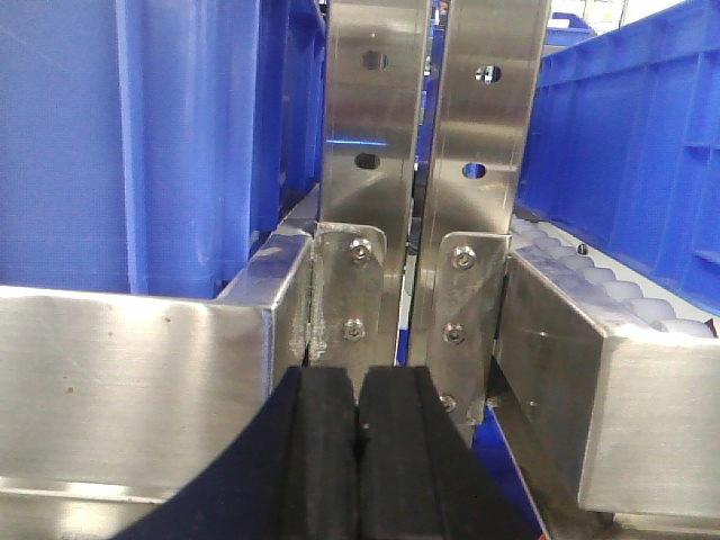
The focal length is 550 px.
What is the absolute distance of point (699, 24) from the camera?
301 millimetres

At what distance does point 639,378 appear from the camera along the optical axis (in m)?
0.188

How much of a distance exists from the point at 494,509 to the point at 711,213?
0.281m

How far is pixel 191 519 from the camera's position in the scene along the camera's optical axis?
6.5 centimetres

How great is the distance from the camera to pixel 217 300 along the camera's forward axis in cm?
18.1

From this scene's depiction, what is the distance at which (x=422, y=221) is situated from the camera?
0.270 m

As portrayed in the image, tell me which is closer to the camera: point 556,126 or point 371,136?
point 371,136

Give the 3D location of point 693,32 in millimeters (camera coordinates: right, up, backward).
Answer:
(191, 117, -306)

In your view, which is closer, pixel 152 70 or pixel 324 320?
pixel 152 70

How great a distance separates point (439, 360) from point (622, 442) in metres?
0.119

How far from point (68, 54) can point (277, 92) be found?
116mm

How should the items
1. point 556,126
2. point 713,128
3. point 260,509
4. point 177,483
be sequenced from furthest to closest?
point 556,126
point 713,128
point 177,483
point 260,509

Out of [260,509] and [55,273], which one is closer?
[260,509]

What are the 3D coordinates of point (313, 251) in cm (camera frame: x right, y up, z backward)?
(-1.7, -0.4, -28.2)

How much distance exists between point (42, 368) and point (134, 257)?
0.164ft

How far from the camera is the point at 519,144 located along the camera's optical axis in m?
0.271

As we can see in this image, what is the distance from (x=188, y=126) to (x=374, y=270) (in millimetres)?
127

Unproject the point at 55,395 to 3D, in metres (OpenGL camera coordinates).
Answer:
(-0.094, -0.049, -0.181)

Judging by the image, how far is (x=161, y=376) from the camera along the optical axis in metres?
0.180

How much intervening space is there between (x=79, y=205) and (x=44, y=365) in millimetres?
65

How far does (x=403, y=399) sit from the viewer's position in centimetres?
9.5

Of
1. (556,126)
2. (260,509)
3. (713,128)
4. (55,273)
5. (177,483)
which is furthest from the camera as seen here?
(556,126)

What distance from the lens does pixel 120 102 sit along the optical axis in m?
0.197
